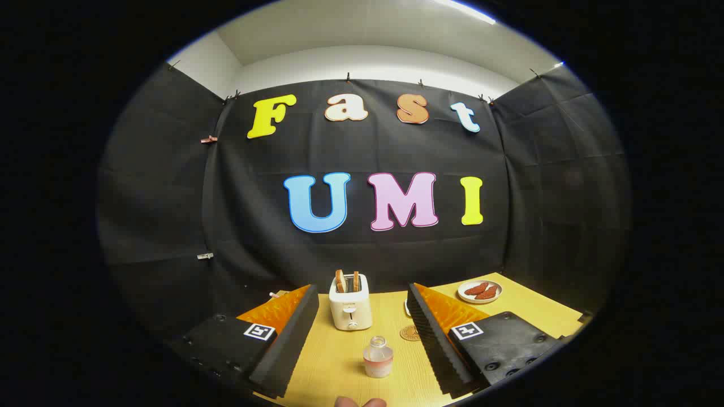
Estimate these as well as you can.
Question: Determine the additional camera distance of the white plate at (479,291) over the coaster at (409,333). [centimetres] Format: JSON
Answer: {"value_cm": 15.7}

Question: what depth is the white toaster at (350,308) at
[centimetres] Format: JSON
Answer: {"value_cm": 45.6}

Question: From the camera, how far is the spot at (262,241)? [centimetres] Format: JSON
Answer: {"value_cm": 75.7}

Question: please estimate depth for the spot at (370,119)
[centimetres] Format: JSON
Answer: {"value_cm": 86.0}

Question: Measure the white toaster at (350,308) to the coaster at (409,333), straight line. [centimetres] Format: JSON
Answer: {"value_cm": 20.9}

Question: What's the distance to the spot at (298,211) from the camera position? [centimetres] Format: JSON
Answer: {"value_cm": 78.9}

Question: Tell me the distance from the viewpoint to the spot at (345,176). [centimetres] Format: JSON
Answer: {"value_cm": 82.4}

